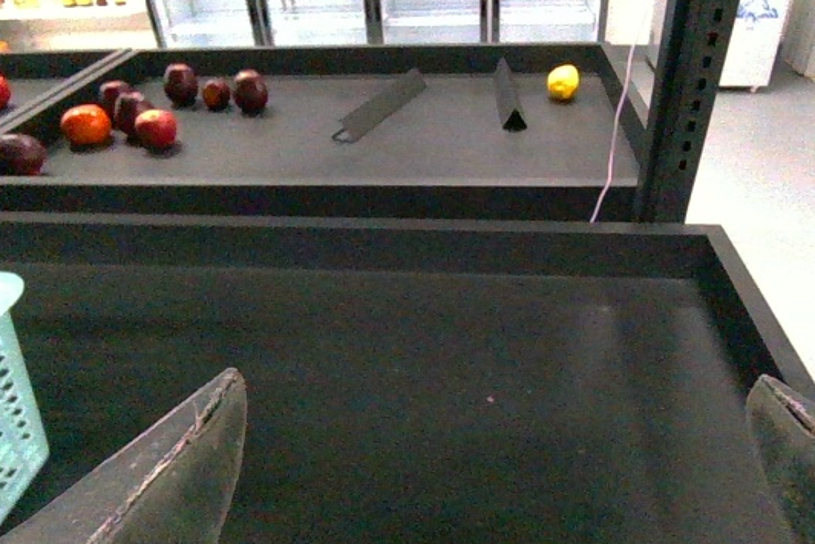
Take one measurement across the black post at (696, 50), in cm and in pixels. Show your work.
Physical size: about 6.8 cm
Edges: (662, 41), (723, 57)
Size in the image = sqrt((723 - 662)^2 + (57 - 41)^2) = 63 px
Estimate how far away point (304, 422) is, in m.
0.608
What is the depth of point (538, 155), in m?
1.096
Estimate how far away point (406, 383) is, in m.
0.650
